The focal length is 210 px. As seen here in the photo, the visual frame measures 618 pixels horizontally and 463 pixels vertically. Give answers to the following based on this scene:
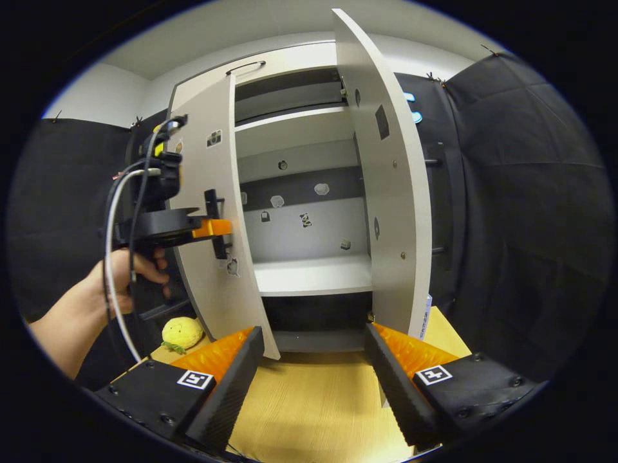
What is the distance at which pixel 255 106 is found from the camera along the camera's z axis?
60.7 cm

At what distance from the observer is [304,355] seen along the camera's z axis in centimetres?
52.9

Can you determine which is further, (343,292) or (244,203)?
(244,203)

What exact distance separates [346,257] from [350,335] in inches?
12.06

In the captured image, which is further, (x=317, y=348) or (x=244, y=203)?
(x=244, y=203)

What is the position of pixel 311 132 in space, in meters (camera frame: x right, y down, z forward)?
(0.008, -0.345, 0.568)

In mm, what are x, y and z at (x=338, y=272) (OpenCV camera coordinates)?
(86, 136, 587)

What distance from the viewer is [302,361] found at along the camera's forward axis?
50.3 cm

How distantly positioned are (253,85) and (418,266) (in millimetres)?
653

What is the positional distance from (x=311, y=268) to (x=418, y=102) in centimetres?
84.5

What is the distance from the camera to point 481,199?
594 millimetres

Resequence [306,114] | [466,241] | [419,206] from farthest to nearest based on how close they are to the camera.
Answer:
[466,241]
[306,114]
[419,206]

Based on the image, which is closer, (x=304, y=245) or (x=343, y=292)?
(x=343, y=292)

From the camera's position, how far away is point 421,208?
0.480 feet

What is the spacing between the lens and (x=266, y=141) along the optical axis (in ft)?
1.933

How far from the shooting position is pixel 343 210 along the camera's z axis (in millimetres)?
741

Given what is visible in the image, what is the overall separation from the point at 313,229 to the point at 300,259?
5.49 inches

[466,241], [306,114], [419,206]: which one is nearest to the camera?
[419,206]

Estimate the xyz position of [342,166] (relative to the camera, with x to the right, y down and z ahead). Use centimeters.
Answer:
(12.0, -26.8, 71.0)

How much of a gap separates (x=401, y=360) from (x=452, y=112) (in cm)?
96.9

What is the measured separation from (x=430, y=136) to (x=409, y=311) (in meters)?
0.755

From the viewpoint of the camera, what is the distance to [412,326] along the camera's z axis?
0.164 metres

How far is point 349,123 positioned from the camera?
50.2 centimetres
